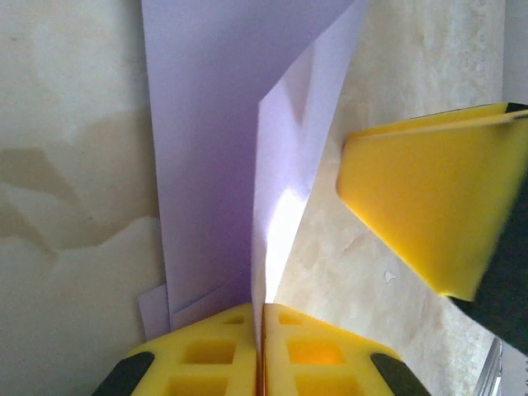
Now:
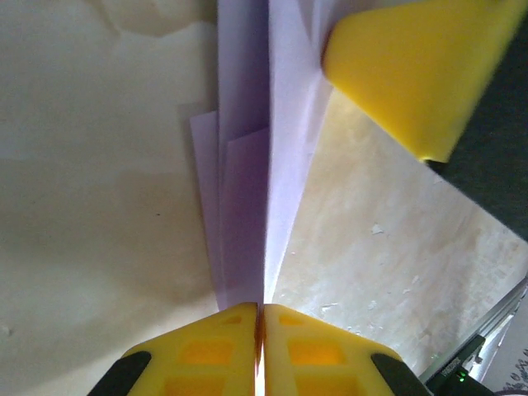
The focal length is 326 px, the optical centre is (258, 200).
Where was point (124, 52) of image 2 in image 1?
[63, 270]
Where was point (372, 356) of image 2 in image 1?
on the gripper
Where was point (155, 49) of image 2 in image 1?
[96, 257]
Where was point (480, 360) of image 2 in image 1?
out of view
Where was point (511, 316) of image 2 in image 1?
[498, 378]
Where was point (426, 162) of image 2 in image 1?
moved
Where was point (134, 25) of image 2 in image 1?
[72, 242]
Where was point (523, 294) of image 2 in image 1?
[500, 351]
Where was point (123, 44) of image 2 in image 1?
[61, 263]
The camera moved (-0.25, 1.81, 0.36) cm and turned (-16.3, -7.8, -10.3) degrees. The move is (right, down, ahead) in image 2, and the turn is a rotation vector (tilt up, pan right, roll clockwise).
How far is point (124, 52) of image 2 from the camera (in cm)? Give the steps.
Same point in image 1: (63, 270)
Lens distortion: small
Corrected for the turn = (63, 270) rotated by (16.3, 7.8, 10.3) degrees = (119, 146)
Disparity in y = 146 − 52 = 94 px
Pixels from centre = 146 − 200 = -54 px
Depth = (focal length × move down − pixels from centre × move ahead) ÷ disparity = (326 × 1.81 − (-54) × 0.36) ÷ 94 = (590.06 − (-19.44)) ÷ 94 = 609.5 ÷ 94 = 6.5 cm
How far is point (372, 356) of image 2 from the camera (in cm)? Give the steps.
Same point in image 1: it moves with the camera, so can't triangulate
Depth ≈ 6.2 cm
